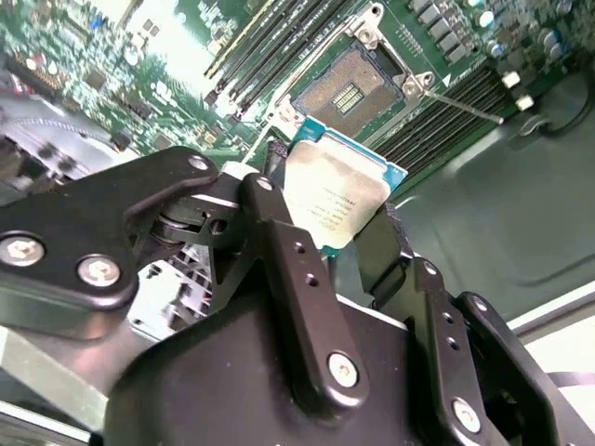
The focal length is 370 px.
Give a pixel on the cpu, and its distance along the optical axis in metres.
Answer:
(338, 181), 0.142 metres

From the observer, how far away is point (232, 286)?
98 millimetres

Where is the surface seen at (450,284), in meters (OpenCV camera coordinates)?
(0.090, 0.037, 0.214)

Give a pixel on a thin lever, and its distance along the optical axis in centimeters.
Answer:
(465, 107), 25.3 centimeters

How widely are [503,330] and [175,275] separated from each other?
0.204 m

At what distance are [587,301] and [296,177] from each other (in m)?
0.133

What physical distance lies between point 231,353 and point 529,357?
3.37 inches

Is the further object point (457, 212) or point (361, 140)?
point (361, 140)

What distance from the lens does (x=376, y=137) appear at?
27.0 cm

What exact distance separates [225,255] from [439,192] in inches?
8.21

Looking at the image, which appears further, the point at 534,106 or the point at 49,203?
the point at 534,106

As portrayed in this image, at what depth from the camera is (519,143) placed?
0.806ft

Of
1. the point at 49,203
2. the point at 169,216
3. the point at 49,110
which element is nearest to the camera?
the point at 49,203

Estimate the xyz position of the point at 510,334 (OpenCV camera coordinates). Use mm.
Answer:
(63, 33, 107)

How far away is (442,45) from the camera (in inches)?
8.95

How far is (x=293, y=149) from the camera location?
0.444ft

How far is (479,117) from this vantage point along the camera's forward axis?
0.257 m

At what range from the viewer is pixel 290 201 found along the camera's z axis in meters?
0.146

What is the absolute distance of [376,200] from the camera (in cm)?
14.7
